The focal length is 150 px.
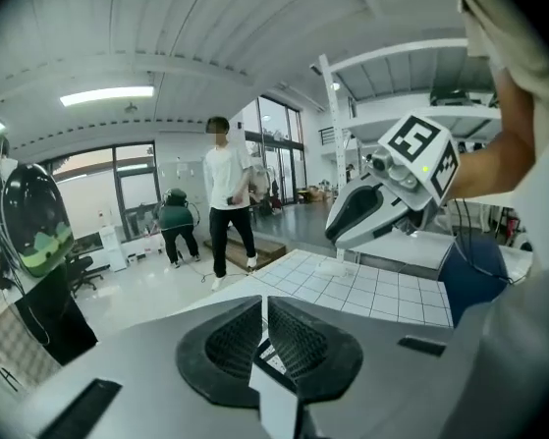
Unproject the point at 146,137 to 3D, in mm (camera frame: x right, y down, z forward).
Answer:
(-2689, -1800, 2311)

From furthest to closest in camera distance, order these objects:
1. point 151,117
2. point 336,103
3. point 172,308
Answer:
point 151,117
point 172,308
point 336,103

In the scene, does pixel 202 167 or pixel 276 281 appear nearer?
pixel 276 281

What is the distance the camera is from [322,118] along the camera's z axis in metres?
6.650

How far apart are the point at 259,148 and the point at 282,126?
1.844 metres

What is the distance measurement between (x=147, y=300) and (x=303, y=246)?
85.76 inches

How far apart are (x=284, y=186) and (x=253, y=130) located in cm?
239.3

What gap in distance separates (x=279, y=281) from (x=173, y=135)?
3845 millimetres

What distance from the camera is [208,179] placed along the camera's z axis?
2.998m

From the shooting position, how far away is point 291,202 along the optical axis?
20.769ft

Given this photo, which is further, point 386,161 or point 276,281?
point 276,281

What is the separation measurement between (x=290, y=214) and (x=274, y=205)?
0.836 meters

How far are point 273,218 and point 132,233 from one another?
3.457 metres

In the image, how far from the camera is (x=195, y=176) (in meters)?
2.807

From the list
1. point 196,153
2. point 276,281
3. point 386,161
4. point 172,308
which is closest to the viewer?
point 386,161

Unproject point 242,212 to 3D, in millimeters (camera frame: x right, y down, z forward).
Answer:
(-340, -74, 1533)

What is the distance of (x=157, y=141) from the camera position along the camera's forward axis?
248.6 cm

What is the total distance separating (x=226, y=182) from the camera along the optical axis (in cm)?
139.0

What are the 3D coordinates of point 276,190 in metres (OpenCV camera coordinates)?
(0.072, -0.992, 4.936)

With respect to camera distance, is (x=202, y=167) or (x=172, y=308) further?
(x=202, y=167)

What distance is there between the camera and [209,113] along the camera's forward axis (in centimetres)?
267.7

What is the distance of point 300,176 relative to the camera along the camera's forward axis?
6678 millimetres

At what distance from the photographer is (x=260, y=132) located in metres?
4.843
